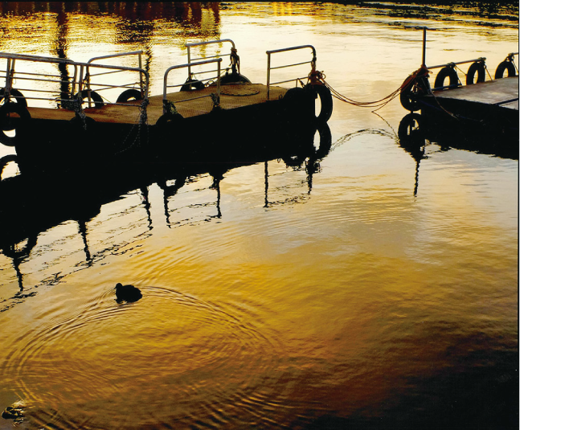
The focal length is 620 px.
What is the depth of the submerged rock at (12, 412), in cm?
583.2
